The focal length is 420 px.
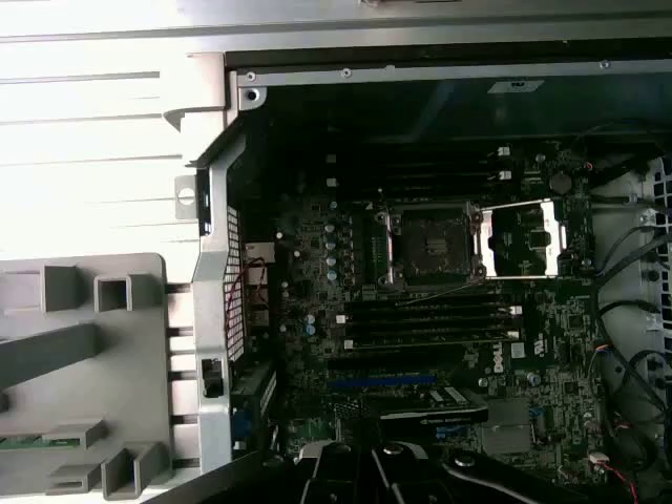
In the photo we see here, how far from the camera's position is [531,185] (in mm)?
368

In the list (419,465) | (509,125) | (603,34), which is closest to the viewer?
(419,465)

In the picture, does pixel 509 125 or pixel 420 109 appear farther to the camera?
pixel 509 125

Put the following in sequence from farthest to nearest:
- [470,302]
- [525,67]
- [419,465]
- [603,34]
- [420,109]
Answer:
1. [603,34]
2. [470,302]
3. [420,109]
4. [525,67]
5. [419,465]

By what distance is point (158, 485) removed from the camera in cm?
36.8

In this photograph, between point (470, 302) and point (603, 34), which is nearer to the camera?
point (470, 302)

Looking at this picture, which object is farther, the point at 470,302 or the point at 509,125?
the point at 470,302

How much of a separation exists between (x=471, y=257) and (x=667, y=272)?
180 mm

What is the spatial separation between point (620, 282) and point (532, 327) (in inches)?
3.81

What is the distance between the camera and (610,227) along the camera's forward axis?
38.2 centimetres

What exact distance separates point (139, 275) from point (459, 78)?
291 mm

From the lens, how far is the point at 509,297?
0.362 m

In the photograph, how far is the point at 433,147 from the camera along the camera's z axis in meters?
0.366

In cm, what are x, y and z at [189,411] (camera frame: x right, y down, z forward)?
(-13.1, 14.0, 37.5)

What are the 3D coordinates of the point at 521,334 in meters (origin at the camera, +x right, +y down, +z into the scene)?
(0.163, 0.068, 0.361)

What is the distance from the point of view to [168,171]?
0.382 meters

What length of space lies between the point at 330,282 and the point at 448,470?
26.9 centimetres

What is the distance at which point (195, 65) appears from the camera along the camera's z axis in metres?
0.214

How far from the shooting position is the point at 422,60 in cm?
21.7

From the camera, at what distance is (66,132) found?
15.04 inches

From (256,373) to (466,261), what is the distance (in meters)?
0.198

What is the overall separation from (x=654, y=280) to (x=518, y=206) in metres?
0.146

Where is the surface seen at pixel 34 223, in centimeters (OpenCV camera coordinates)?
(-27.5, -3.0, 37.9)
